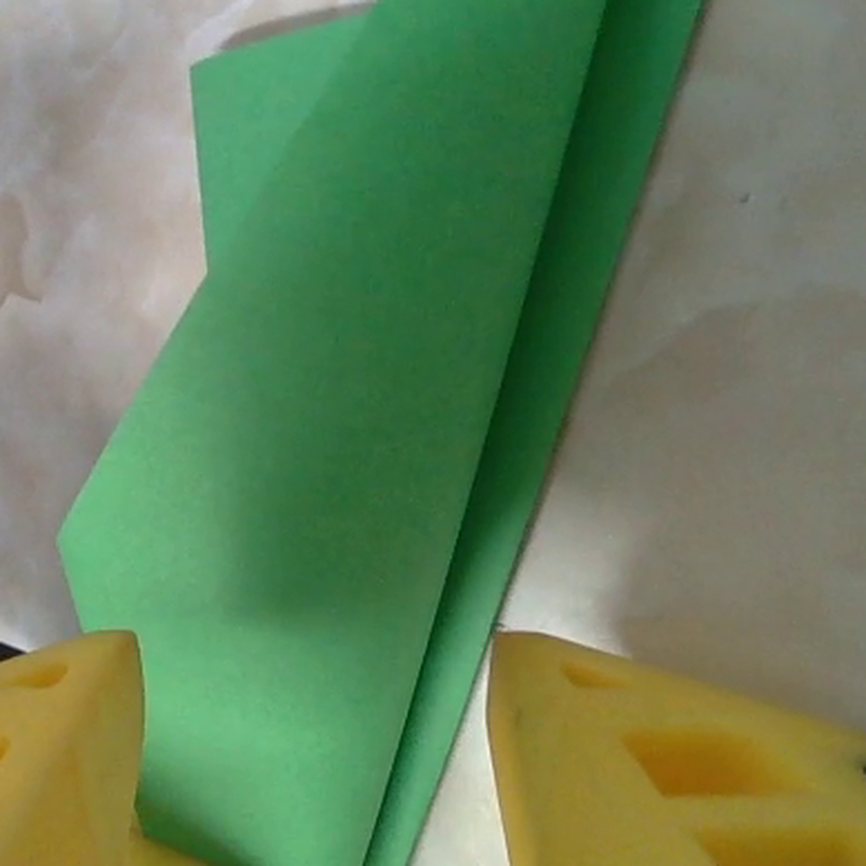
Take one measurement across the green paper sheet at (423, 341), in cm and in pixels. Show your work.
Actual size ≈ 4.2 cm
Edge pixels: (209, 270), (571, 390)
Apparent size = √((571 - 209)² + (390 - 270)²) = 381 px
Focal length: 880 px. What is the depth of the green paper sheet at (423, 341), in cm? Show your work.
Distance = focal length · actual size / apparent size = 880 · 4.2 / 381 = 9.7 cm
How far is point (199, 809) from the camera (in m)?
0.123
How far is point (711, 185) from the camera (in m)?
0.084
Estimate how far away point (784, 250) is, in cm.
8.0
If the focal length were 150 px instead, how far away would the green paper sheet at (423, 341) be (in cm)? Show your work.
Distance = focal length · actual size / apparent size = 150 · 4.2 / 381 = 1.7 cm
